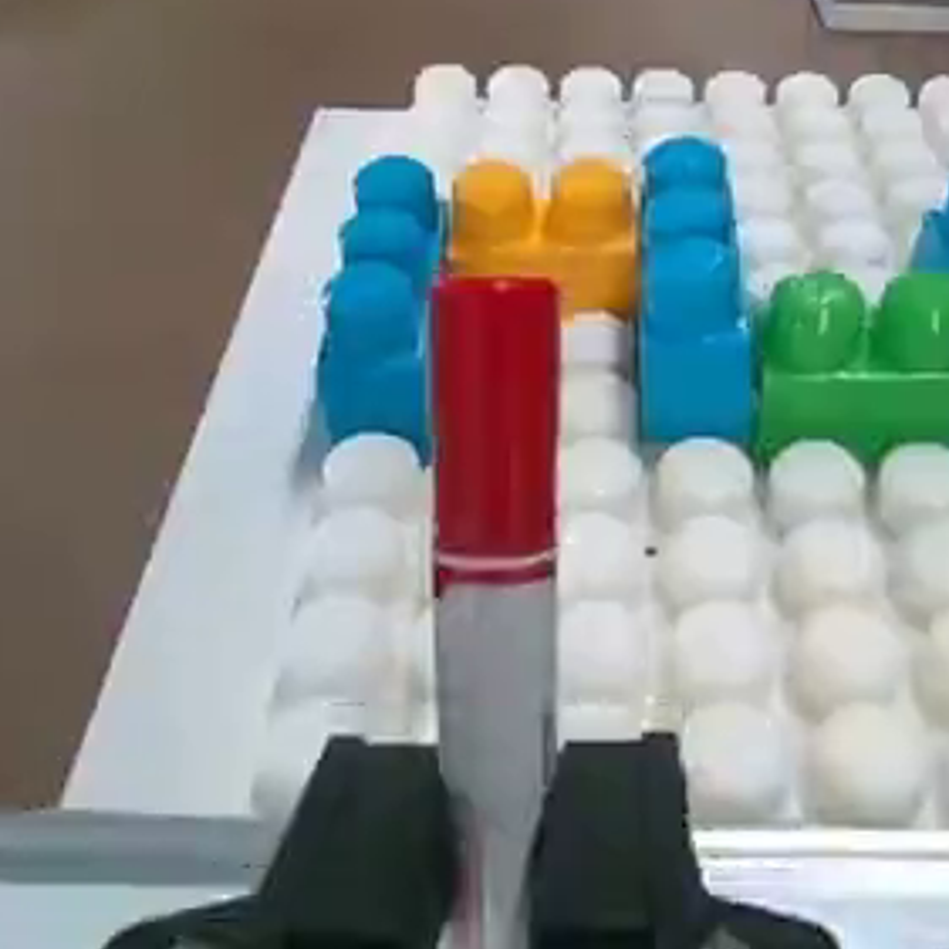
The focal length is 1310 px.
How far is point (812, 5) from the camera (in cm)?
73.6
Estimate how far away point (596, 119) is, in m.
0.545
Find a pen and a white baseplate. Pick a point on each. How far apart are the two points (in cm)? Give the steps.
Pen: pixel (491, 477), depth ~ 12.6 cm
White baseplate: pixel (913, 619), depth ~ 33.3 cm
Gap in the image plane ~ 10.5 cm
Depth gap = 33.3 - 12.6 = 20.7 cm
Total distance = sqrt(gap in the image plane**2 + depth gap**2) = sqrt(10.5**2 + 20.7**2) = 23.2 cm
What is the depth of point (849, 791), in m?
0.289
